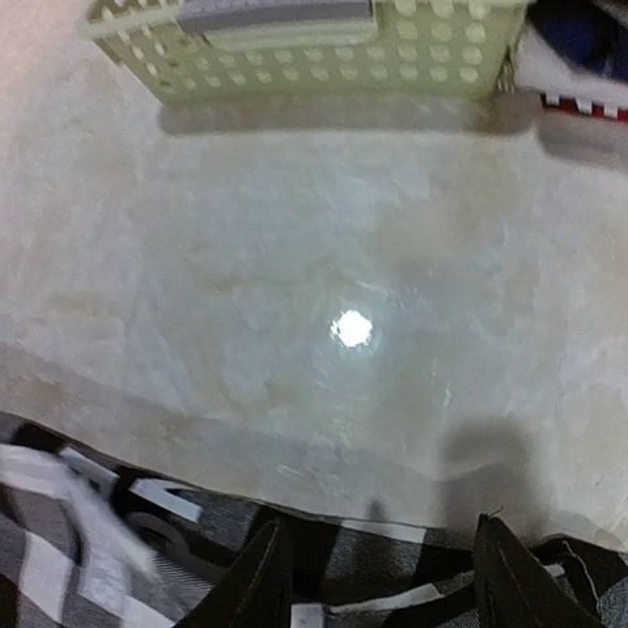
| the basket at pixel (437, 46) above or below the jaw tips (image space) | above |
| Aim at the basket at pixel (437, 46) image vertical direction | up |
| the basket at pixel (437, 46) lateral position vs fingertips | right by 1 in |
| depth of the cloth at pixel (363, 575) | 6 in |
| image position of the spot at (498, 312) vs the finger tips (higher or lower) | higher |
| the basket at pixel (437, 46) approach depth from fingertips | 6 in |
